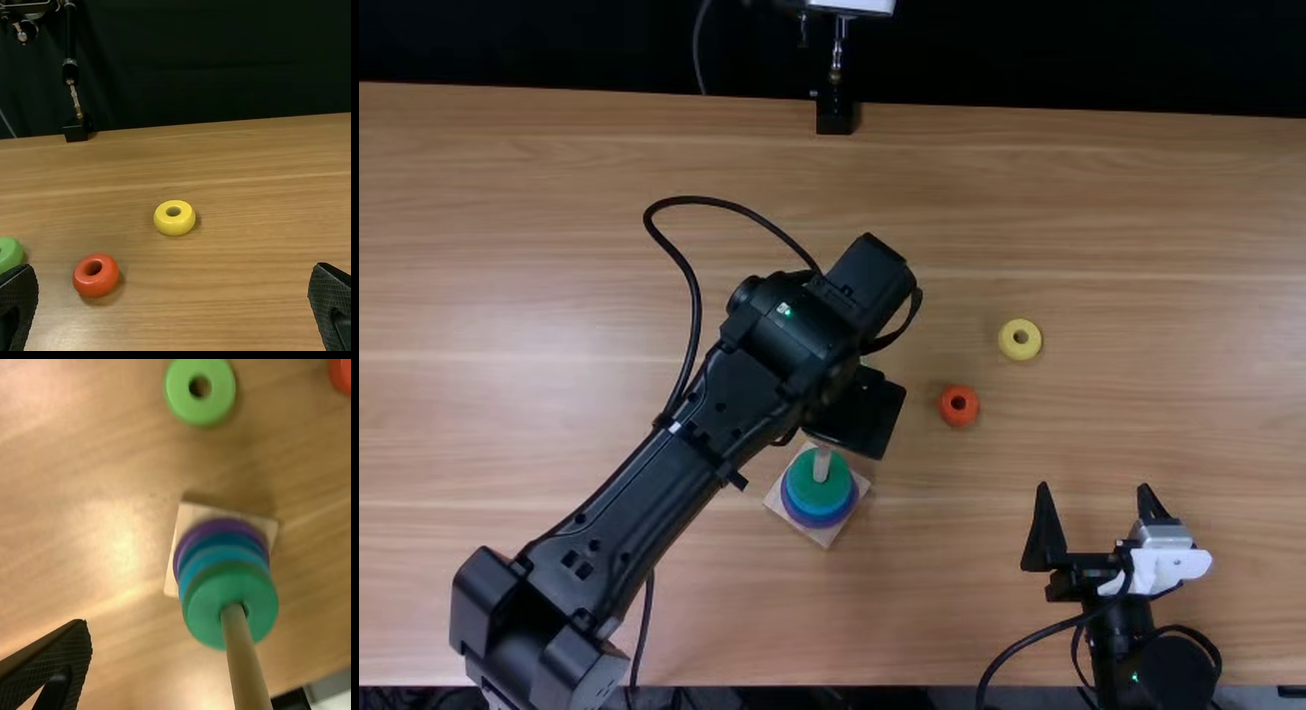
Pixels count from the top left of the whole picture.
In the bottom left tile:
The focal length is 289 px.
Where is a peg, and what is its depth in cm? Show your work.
Location: (243, 659)
Opposite edges: (228, 664), (257, 655)
Apparent size = sqrt((257 - 228)^2 + (664 - 655)^2) = 30 px
True size: about 1.4 cm
Distance from the camera = focal length * true size / apparent size = 289 * 1.4 / 30 = 13.5 cm
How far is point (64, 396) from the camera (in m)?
0.214
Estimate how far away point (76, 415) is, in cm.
21.8
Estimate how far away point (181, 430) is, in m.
0.229
